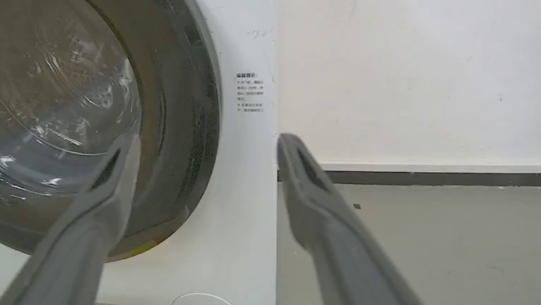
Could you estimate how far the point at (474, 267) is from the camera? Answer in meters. Approx. 0.815 m.
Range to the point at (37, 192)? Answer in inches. Approx. 18.1 in.
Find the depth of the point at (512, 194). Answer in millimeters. Approx. 1032 mm.
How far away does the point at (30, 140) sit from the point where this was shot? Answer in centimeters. Approx. 47.5 cm.
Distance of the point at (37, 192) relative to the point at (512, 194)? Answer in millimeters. Approx. 1117 mm.
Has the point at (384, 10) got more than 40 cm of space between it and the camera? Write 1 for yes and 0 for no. 1
